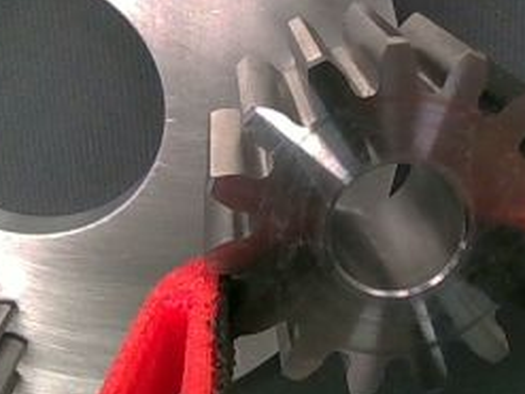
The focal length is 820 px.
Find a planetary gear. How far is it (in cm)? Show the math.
Pixel: (385, 167)
Opposite edges: (217, 110), (514, 293)
Size in the image = sqrt((514 - 217)^2 + (293 - 110)^2) = 349 px
Actual size: about 3.9 cm
Depth = focal length * actual size / size in the image = 820 * 3.9 / 349 = 9.2 cm
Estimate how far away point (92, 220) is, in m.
0.150
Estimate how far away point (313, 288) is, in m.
0.089
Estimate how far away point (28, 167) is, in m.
0.151
